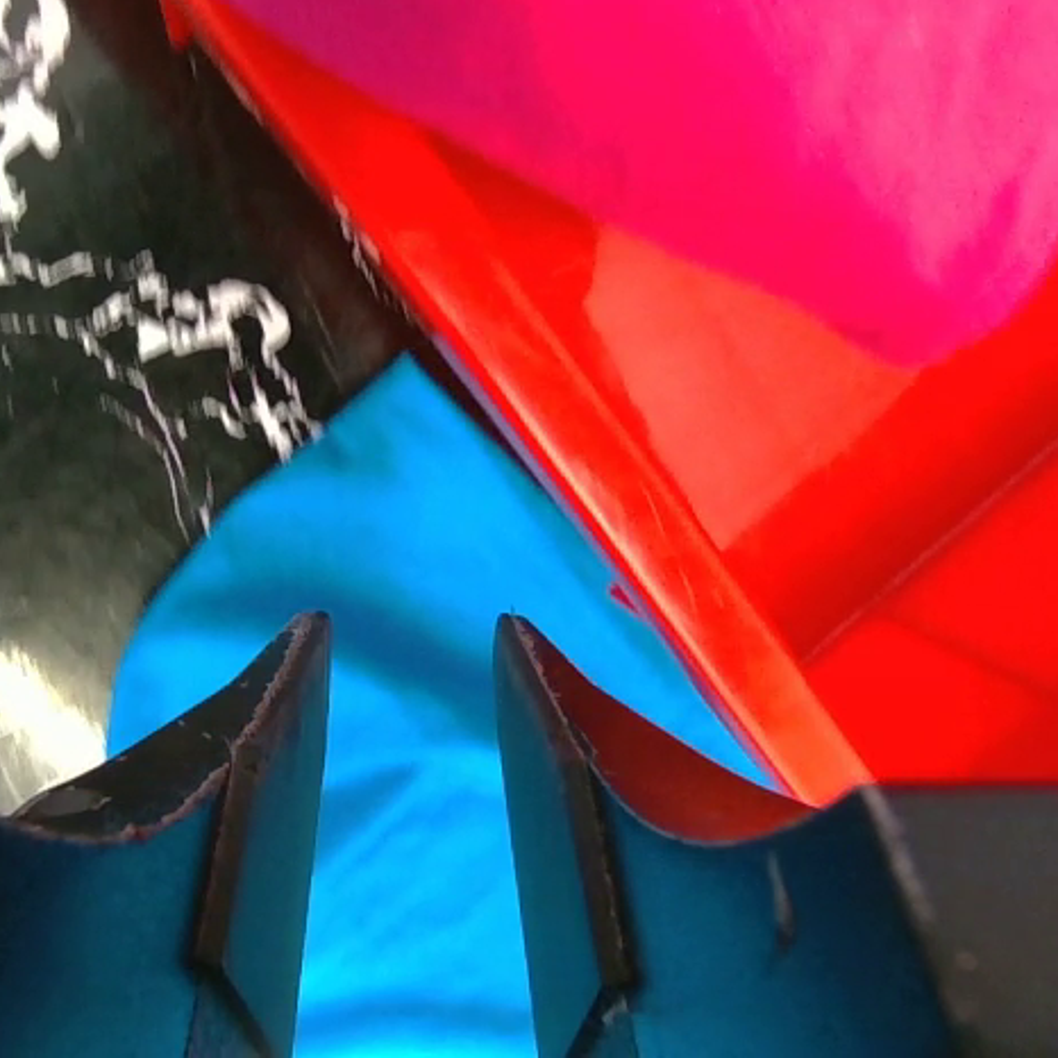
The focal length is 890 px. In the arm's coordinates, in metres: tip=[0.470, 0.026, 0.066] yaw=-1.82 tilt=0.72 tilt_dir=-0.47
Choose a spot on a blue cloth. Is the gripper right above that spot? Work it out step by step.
Blue cloth: pixel (402, 525)
Going straight down, the gripper lands at: (366, 570)
Gap right in the picture ≈ 0.009 m
Gap up in the picture ≈ 0.010 m
Picture right, in the arm's axes = (cos(yaw), sin(yaw)) = (cos(-1.82), sin(-1.82)) = (-0.247, -0.969)
Picture up, in the arm's axes = (-sin(yaw), cos(yaw)) = (0.969, -0.247)
Move = gap right * picture right + gap up * picture up = 0.009 * (-0.247, -0.969) + 0.010 * (0.969, -0.247) = (0.007, -0.011) m
Target = tip + move = (0.470, 0.026) + (0.007, -0.011) = (0.477, 0.015) m
Length of the move = sqrt(0.007^2 + (-0.011)^2) = 0.013 m
Lined up (within 0.02 m)? 0.013 < 0.02, so yes
